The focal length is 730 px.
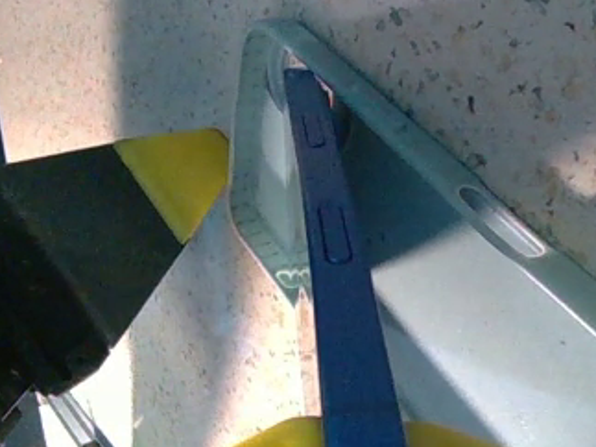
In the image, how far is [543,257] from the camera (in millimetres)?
132

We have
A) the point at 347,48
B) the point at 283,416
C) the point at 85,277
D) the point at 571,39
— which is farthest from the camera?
the point at 283,416

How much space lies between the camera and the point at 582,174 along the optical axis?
125 mm

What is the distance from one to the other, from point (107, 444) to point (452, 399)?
403mm

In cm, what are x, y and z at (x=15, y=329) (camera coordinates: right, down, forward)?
(-7.8, 2.9, 20.9)

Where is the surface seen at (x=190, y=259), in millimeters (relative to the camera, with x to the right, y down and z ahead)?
(-43, 14, 303)

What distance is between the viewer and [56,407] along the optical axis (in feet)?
2.139

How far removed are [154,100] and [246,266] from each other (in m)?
0.089

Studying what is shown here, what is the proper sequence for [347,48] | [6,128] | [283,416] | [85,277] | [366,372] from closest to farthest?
[366,372], [347,48], [85,277], [283,416], [6,128]

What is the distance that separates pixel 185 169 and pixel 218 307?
3.30 inches

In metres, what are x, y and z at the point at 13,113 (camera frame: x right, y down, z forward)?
(-0.211, -0.083, 0.557)

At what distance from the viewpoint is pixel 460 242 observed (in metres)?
0.147

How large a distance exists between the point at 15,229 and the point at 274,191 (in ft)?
0.237

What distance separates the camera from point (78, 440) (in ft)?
1.959

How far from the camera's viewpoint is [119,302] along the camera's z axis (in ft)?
0.685

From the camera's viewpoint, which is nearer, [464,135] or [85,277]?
[464,135]

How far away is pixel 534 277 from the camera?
128mm

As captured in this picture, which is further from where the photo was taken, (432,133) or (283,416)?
(283,416)

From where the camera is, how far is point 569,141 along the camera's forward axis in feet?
0.414

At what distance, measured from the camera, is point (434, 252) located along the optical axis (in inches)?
6.07

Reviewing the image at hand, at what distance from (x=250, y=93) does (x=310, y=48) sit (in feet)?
0.116

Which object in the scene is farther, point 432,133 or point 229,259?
point 229,259

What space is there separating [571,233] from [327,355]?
0.224 ft
